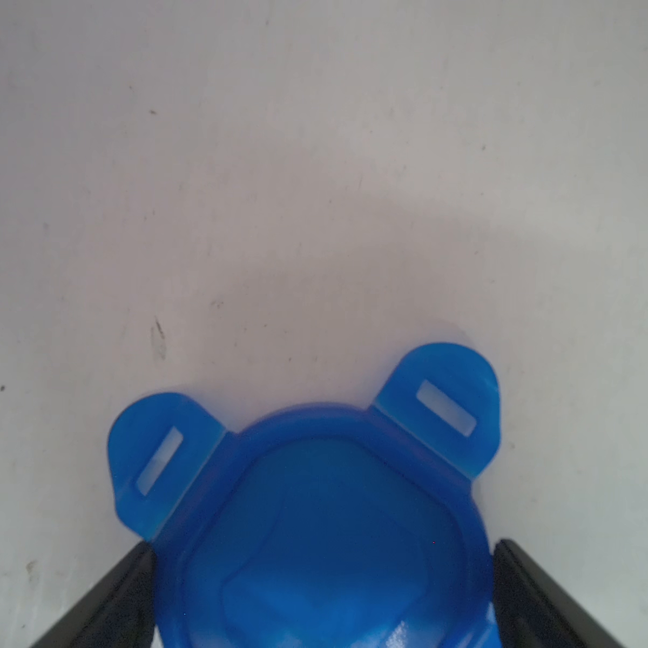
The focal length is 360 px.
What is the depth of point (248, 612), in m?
0.082
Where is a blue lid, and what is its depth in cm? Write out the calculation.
Location: (310, 522)
Opposite edges: (115, 495), (470, 495)
Span in the image = 470 − 115 = 355 px
Actual span ≈ 8.9 cm
Depth = focal length × actual span ÷ span in the image = 360 × 8.9 ÷ 355 = 9.0 cm
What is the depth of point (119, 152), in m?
0.099
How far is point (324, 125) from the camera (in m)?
0.101
